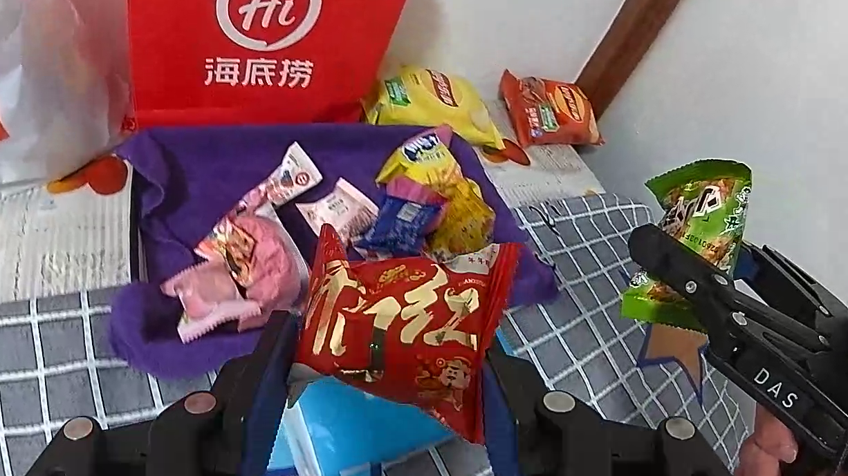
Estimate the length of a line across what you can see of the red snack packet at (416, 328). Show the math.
Physical span ≈ 4.7 cm
Endpoints: (306, 308), (490, 342)
Apparent span = √((490 − 306)² + (342 − 308)²) = 187 px
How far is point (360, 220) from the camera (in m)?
0.364
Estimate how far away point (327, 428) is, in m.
0.209
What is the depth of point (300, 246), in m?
0.340
